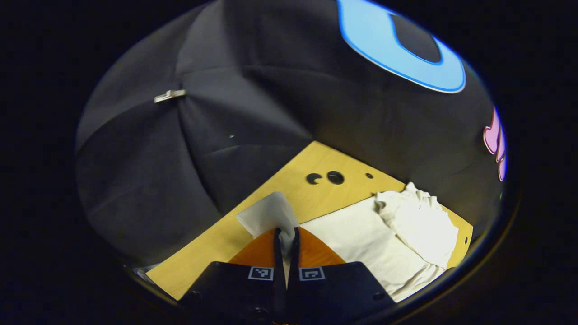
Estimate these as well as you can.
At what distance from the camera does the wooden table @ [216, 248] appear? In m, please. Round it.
0.22 metres.
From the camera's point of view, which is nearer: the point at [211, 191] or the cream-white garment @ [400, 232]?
The cream-white garment @ [400, 232].
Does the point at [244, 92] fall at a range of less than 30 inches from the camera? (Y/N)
Y.
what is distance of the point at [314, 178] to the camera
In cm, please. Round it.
41 centimetres.
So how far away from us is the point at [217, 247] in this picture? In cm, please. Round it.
23 centimetres.
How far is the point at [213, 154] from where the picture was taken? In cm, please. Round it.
49 centimetres.
